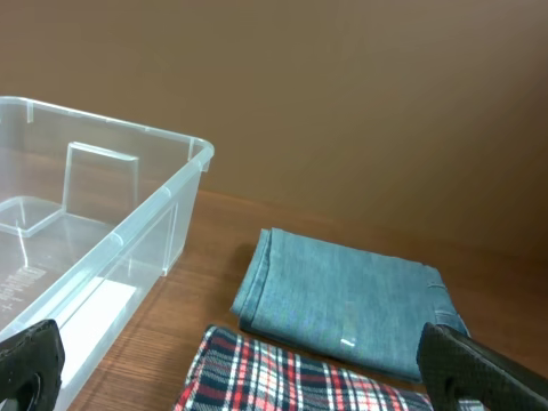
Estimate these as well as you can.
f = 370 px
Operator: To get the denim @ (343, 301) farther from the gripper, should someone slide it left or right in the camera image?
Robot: right
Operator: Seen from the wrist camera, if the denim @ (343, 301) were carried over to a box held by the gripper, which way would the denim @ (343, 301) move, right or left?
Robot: left
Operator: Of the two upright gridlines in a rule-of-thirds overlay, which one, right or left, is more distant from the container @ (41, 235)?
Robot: right
